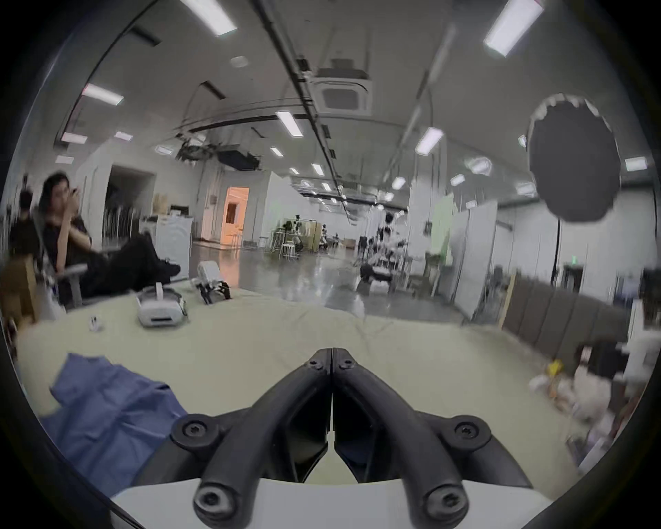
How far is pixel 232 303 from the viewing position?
2.658 ft

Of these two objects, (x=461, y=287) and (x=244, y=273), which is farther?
(x=244, y=273)

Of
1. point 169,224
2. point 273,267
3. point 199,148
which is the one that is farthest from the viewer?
point 199,148

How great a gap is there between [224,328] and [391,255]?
4.151 metres

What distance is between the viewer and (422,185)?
212.63 inches

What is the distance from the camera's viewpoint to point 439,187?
17.266ft

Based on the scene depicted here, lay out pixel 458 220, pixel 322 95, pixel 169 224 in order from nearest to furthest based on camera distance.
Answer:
pixel 169 224 < pixel 322 95 < pixel 458 220

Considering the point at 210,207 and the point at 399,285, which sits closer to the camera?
the point at 399,285

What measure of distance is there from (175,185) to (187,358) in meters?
7.741

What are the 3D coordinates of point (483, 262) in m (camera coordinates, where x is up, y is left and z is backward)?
(0.038, -2.204, -2.256)

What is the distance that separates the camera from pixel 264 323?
69.7 centimetres

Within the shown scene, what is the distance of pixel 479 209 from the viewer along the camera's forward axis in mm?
2529

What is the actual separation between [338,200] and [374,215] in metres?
1.411

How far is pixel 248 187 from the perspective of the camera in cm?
654.2

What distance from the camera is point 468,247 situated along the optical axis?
2833mm

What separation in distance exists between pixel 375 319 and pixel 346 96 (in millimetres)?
3472

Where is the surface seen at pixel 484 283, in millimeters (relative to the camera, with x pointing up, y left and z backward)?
(-256, -2138, -2166)

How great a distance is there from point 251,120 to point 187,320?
547.3 centimetres

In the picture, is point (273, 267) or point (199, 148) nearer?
point (273, 267)

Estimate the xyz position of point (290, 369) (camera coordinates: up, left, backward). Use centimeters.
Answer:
(-27.7, 10.7, -46.6)

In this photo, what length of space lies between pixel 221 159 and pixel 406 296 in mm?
7292

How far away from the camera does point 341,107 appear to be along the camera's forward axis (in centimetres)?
281.9

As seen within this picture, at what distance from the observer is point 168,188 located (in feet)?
16.250
